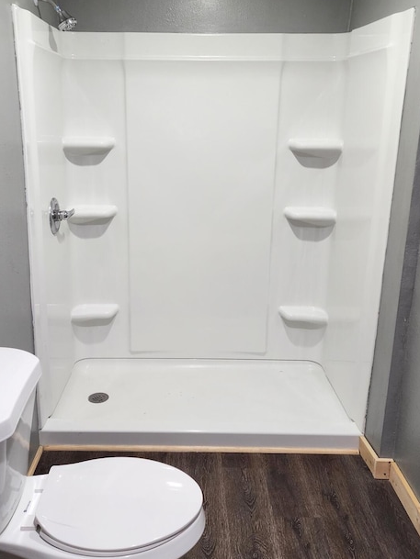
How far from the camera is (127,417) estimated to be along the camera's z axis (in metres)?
2.26

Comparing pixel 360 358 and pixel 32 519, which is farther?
pixel 360 358

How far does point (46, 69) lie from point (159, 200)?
31.5 inches

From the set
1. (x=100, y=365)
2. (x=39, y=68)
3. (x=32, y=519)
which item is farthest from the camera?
(x=100, y=365)

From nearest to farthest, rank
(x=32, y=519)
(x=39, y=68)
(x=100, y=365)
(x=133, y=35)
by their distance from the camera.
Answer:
(x=32, y=519) < (x=39, y=68) < (x=133, y=35) < (x=100, y=365)

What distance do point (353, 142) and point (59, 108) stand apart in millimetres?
1344

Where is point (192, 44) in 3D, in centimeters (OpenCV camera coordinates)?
(-8, -109, 227)

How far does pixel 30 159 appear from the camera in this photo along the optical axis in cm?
180

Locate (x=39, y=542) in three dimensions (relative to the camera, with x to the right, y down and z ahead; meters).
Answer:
(-0.41, 0.63, 1.22)

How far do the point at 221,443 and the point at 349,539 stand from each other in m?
0.63

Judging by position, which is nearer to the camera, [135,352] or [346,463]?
[346,463]

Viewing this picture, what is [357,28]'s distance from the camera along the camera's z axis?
2.18m

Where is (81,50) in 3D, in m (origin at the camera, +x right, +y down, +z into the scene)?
(-0.60, -1.07, 2.26)

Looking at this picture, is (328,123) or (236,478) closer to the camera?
(236,478)

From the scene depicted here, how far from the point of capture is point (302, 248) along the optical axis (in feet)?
8.47

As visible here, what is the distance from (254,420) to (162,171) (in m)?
1.26

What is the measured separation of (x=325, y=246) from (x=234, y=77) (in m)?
0.95

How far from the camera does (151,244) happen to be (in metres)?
2.55

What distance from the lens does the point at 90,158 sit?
2421 millimetres

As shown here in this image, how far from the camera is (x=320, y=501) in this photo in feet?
6.35

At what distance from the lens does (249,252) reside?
8.49 feet

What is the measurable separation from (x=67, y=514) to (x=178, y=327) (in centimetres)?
148

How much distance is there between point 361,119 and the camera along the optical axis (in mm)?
2122
